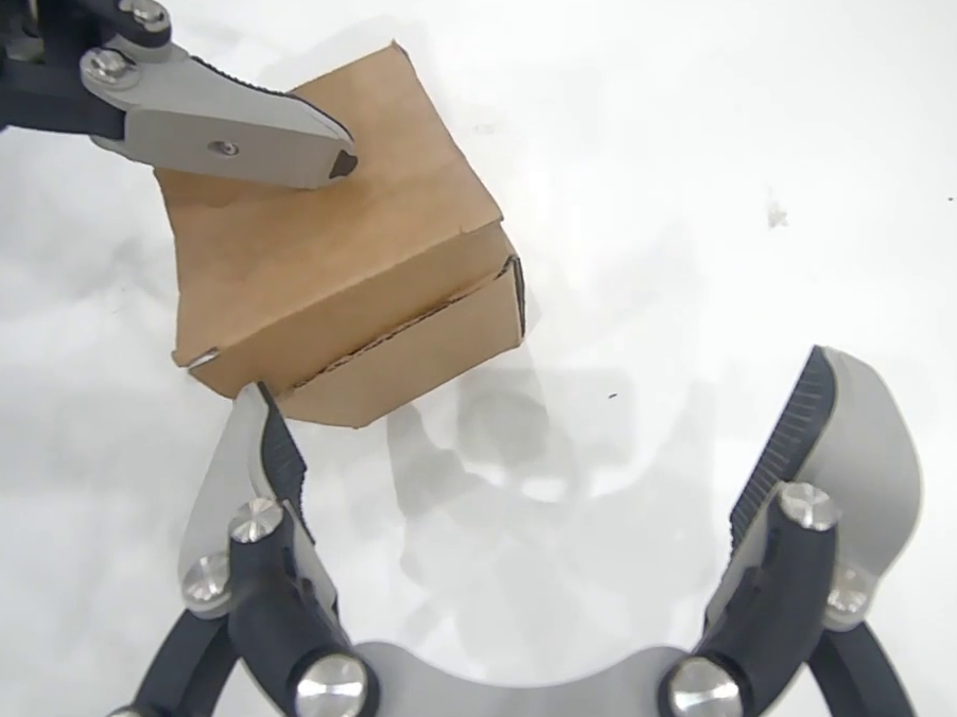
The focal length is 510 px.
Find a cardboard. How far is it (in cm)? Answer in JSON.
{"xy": [351, 295], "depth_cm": 11.7}
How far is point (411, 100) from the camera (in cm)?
13.6
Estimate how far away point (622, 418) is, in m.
0.198
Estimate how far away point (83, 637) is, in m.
0.185
